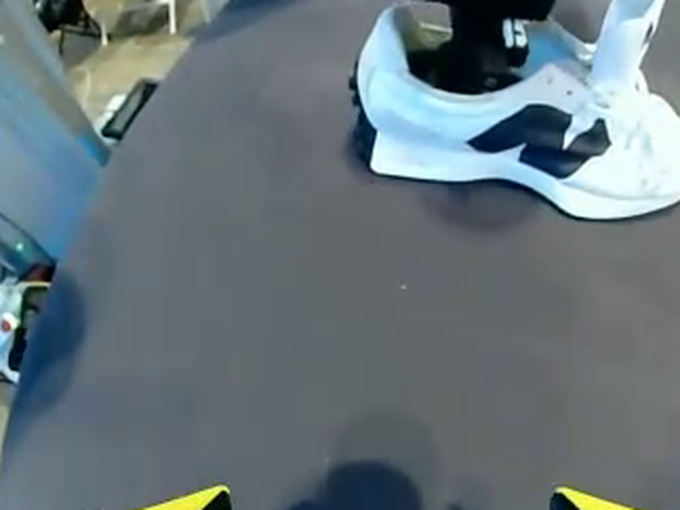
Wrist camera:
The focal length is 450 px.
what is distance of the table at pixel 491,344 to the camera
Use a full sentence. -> The table at pixel 491,344 is at a depth of 0.275 m.
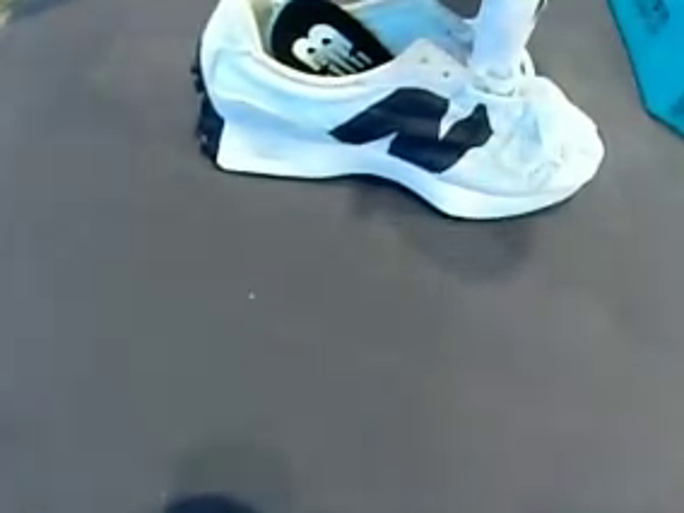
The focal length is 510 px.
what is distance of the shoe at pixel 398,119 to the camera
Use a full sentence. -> The shoe at pixel 398,119 is at a depth of 0.288 m.
